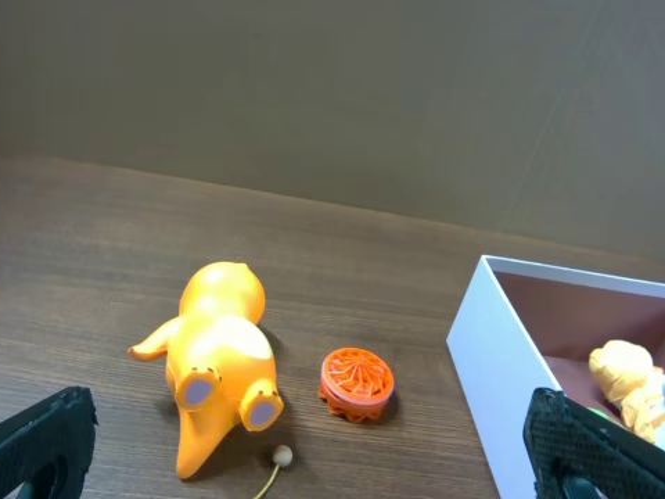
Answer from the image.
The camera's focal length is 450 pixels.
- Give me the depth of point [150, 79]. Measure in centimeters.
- Approximately 55.1 cm.
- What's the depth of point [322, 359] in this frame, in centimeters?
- 35.7 cm from the camera.
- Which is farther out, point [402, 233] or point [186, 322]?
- Point [402, 233] is the more distant one.
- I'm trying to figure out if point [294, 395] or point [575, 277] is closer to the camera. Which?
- Point [294, 395] is closer.
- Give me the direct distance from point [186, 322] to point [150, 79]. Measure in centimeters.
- Roughly 39.8 cm in a straight line.
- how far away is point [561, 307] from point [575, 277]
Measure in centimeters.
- I get 2.9 cm.
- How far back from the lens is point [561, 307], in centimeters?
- Depth: 38.5 cm.
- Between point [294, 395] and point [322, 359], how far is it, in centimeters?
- Roughly 4.6 cm.
